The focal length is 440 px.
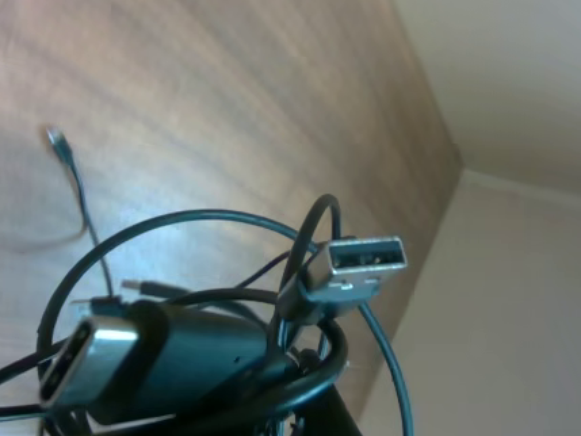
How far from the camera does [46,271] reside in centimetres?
33.1

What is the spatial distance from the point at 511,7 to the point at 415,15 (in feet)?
0.42

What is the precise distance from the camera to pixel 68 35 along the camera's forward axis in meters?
0.30

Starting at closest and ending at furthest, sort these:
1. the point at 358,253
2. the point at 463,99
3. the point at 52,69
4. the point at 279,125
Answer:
the point at 358,253
the point at 52,69
the point at 279,125
the point at 463,99

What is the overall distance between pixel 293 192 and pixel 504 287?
603 millimetres

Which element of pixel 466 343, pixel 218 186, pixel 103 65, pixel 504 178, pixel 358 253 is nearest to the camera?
pixel 358 253

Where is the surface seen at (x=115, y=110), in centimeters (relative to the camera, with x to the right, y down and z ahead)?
(-13.6, -8.4, 33.8)

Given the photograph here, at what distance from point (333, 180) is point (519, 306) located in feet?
1.78

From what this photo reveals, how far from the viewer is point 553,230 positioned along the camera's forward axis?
914 millimetres

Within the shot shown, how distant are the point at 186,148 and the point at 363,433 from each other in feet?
2.66

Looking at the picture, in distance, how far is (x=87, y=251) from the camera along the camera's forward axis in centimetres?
35.3

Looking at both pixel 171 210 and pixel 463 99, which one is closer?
pixel 171 210

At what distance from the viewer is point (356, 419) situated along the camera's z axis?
3.102 feet

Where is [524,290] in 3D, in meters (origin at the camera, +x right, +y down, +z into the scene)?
(0.477, 0.148, 0.896)

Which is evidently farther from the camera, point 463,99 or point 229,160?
point 463,99

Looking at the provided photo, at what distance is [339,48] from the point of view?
53.8 cm

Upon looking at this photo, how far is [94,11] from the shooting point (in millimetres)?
306

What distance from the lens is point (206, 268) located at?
46.4 cm

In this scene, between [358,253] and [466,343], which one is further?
[466,343]

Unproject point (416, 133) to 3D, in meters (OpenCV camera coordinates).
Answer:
(0.222, -0.149, 0.775)

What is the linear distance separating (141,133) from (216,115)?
0.08 m

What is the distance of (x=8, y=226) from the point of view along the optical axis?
0.30 m

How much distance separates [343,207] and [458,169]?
478 millimetres
